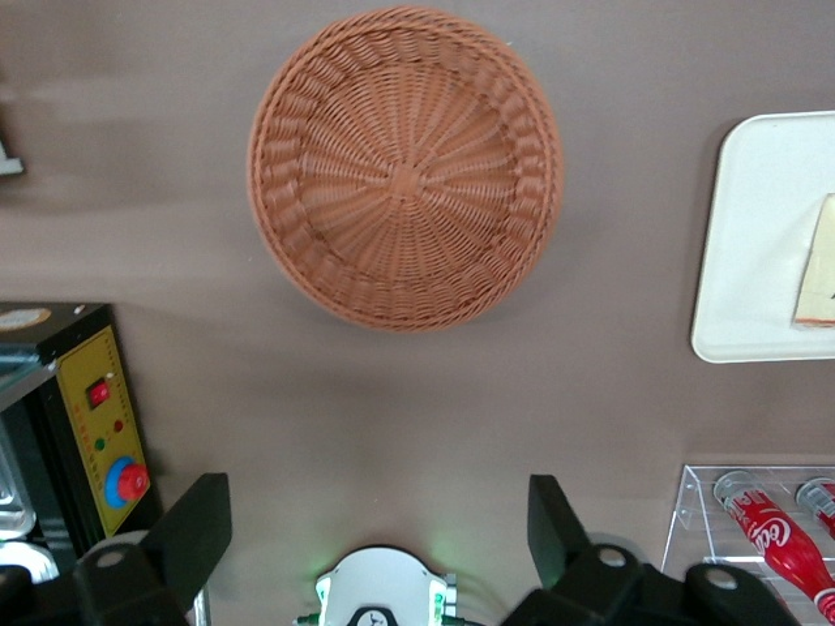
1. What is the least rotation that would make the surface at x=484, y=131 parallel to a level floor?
2 deg
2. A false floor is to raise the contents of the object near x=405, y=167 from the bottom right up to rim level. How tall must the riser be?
1.8 in
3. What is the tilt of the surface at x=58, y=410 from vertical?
5 deg
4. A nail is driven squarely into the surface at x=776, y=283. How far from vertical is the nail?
0 deg
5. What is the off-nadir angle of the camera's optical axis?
22 deg
